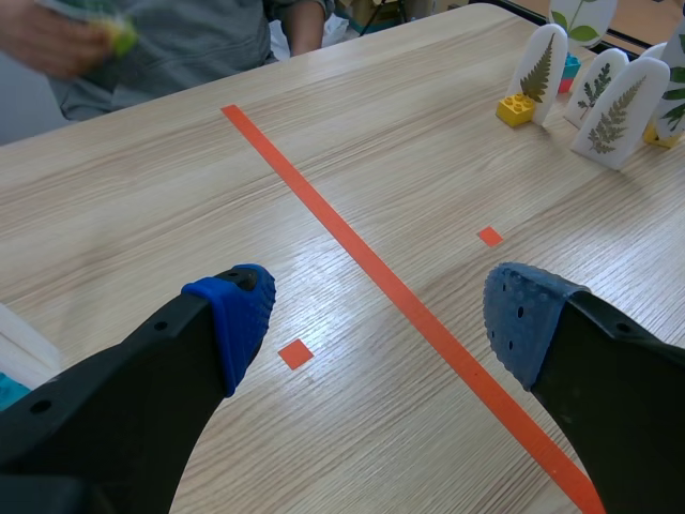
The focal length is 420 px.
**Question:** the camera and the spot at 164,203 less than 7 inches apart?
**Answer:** no

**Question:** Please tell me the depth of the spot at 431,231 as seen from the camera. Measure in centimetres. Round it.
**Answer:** 41 centimetres

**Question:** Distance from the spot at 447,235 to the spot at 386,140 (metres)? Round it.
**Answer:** 0.15 metres

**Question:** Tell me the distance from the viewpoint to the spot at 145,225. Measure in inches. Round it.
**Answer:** 16 inches

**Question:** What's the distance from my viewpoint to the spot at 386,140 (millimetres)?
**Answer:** 492 millimetres

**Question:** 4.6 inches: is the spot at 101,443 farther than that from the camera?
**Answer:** no

